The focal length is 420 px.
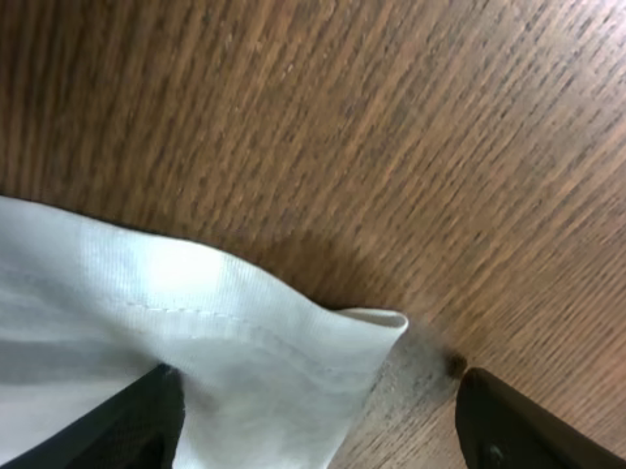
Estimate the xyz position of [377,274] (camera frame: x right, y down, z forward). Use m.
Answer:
(0.013, 0.008, 0.082)

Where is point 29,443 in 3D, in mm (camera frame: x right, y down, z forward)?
(-72, 53, 108)

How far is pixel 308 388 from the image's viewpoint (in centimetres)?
9.6

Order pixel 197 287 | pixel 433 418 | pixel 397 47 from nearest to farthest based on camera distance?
pixel 397 47
pixel 197 287
pixel 433 418

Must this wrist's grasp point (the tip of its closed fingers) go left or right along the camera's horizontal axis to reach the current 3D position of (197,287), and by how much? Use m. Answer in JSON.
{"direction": "left", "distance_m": 0.023}

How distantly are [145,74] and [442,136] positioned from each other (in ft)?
0.15

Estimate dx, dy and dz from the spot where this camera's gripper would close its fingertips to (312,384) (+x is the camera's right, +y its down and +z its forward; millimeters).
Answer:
(-1, 0, 1)

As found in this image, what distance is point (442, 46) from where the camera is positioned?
6.1 centimetres

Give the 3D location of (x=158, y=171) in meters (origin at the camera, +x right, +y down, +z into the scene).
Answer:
(-0.026, -0.011, 0.071)

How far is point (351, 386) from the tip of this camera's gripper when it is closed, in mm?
7

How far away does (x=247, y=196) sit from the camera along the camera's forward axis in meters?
0.07

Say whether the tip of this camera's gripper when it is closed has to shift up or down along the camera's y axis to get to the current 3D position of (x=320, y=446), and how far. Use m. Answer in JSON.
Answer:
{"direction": "down", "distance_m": 0.020}

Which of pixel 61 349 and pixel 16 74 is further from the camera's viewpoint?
pixel 61 349

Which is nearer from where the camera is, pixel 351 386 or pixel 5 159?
pixel 5 159

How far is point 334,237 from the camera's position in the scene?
0.256ft

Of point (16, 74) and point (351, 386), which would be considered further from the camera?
point (351, 386)

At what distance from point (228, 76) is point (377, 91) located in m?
0.02

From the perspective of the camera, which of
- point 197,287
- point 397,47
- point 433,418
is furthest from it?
point 433,418

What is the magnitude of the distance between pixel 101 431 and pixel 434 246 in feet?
0.21

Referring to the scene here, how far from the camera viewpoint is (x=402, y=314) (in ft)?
0.29

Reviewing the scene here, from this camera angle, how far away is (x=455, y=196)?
0.242 feet

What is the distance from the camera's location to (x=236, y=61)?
62 millimetres

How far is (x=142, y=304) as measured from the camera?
3.27 inches

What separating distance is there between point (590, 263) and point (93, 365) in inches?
4.16

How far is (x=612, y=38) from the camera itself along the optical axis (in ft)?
0.20

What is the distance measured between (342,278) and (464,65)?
1.69 inches
